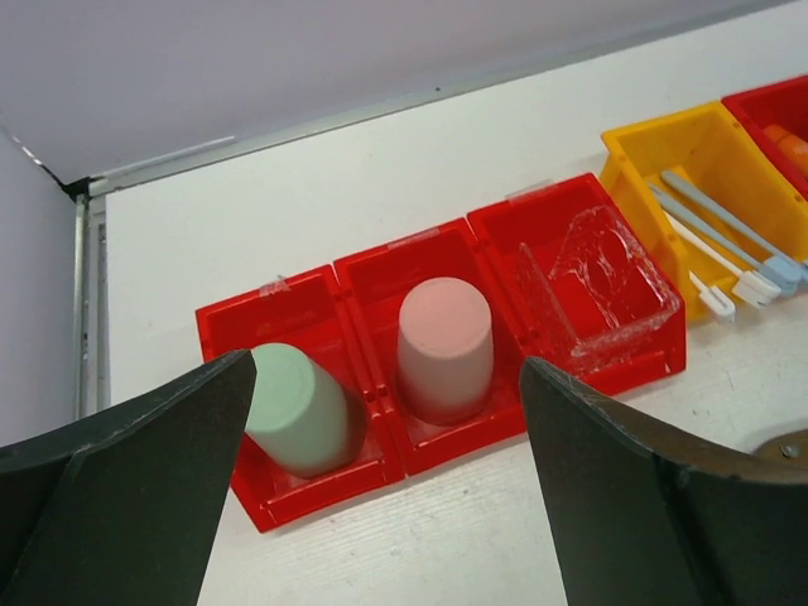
will need to grip the small red bin located at (376, 277), how wide is it
Report lengths in centimetres. A rough figure will do. Reply in plain English. Maybe 12 cm.
how long is the thing, the small red bin located at (376, 277)
Report lengths in centimetres. A rough figure will do. Reply in plain English. Around 18 cm long.
What is the true 3D distance from the small red bin located at (376, 277) to the yellow bin located at (700, 144), in centimetres? A rough figure will do. Reply in plain English. Close to 35 cm.
